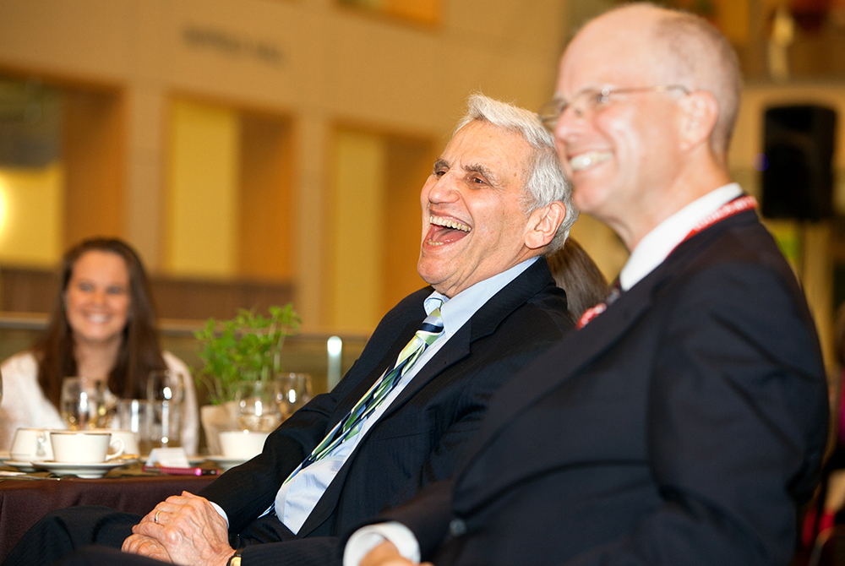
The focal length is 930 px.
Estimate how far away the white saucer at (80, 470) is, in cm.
218.9
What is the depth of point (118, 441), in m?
2.463
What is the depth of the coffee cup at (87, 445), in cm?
220.3
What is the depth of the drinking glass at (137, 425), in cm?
270.3
